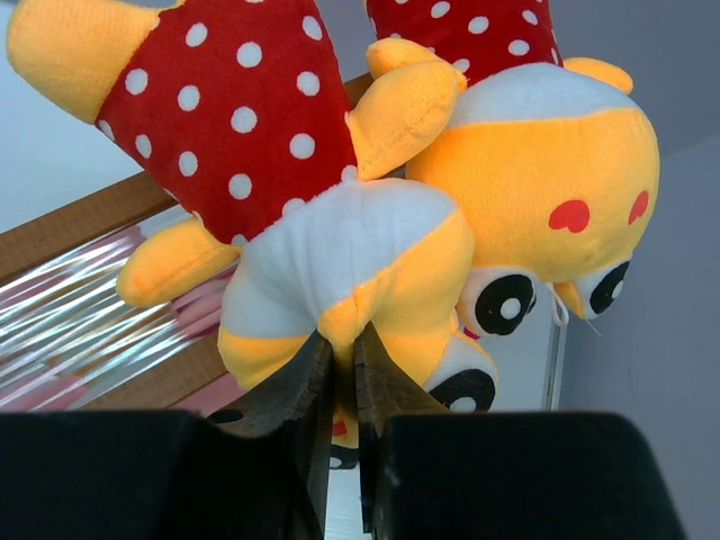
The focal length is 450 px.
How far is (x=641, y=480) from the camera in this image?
0.030 m

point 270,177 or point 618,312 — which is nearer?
point 270,177

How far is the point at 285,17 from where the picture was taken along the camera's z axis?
0.139 metres

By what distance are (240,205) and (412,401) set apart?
9.2cm

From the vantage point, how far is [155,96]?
0.468 ft

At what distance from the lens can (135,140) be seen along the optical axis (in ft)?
0.493

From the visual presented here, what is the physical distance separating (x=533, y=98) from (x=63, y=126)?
50.6 centimetres

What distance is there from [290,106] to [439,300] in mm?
77

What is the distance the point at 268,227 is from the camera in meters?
0.143

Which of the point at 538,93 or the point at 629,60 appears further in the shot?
the point at 629,60

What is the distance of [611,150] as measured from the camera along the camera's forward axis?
160 millimetres

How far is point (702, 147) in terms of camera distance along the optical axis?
467 mm

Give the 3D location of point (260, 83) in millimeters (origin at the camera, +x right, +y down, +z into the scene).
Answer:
(-32, -59, 138)

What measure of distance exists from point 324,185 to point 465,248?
5.0cm

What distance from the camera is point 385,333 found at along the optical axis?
0.132m

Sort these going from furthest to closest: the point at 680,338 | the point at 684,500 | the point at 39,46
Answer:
the point at 680,338 > the point at 39,46 > the point at 684,500

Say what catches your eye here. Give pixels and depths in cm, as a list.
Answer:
- spotted toy (327, 259): 12.9 cm

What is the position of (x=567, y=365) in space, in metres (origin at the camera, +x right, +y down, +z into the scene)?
(0.272, 0.122, 0.585)
